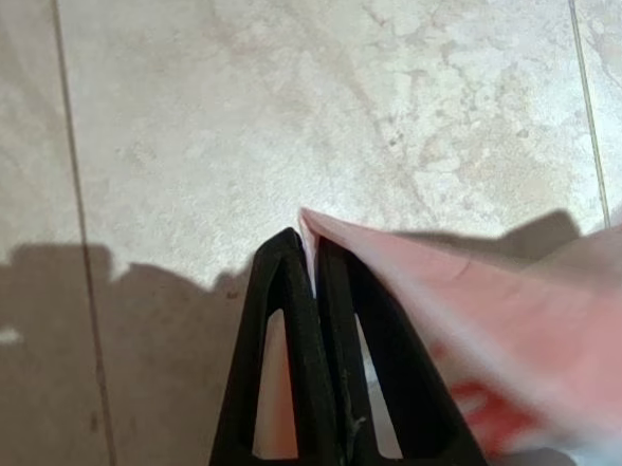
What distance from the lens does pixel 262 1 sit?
17.08 inches

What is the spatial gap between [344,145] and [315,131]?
0.063ft

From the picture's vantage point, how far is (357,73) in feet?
1.415

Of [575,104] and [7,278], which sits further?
[575,104]

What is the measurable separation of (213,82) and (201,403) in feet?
0.625

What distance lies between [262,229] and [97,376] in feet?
0.416

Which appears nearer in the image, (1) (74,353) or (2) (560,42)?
(1) (74,353)

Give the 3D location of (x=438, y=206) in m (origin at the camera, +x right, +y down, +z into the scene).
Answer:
(0.074, -0.015, 0.422)

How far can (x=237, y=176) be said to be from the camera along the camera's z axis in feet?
1.340

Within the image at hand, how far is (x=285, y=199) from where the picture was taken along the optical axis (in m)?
0.409

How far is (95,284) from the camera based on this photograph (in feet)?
1.251

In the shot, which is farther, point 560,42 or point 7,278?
point 560,42

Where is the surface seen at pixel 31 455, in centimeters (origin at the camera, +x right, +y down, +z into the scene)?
(-15.5, 12.3, 36.0)

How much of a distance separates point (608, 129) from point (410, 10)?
0.142 meters

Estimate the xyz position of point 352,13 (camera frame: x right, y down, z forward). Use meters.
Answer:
(0.024, -0.136, 0.441)

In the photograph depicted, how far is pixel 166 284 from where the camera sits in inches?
15.34

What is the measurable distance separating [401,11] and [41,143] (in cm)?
23.4

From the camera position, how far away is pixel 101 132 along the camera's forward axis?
398mm

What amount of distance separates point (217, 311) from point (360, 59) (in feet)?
0.581

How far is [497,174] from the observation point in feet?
1.411

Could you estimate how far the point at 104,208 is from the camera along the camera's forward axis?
0.390 meters
